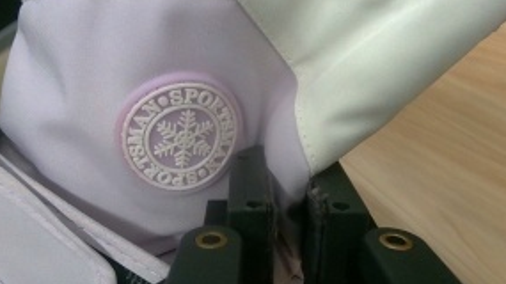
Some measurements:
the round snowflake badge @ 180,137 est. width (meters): 0.024
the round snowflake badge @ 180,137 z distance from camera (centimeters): 8.3
